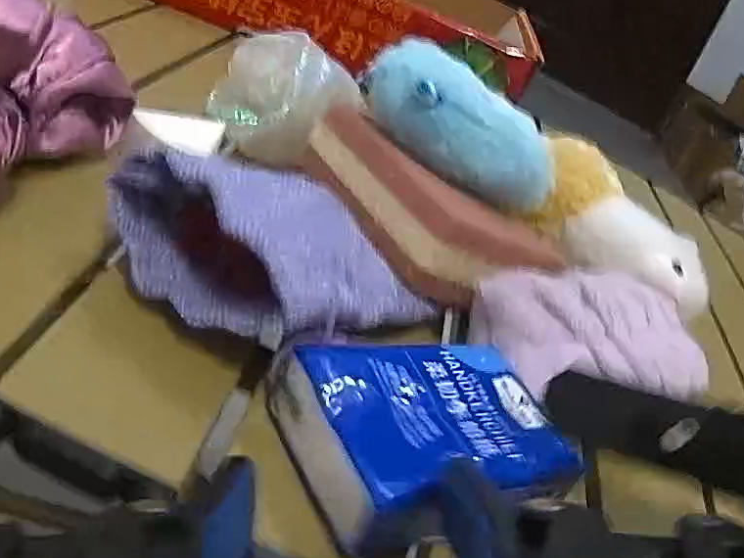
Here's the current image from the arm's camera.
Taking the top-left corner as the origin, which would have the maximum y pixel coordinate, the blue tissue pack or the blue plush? the blue tissue pack
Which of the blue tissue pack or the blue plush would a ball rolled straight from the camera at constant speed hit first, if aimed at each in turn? the blue tissue pack
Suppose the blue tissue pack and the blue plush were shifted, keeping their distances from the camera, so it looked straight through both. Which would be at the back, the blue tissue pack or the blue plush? the blue plush
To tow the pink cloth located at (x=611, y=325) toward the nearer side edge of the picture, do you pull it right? yes
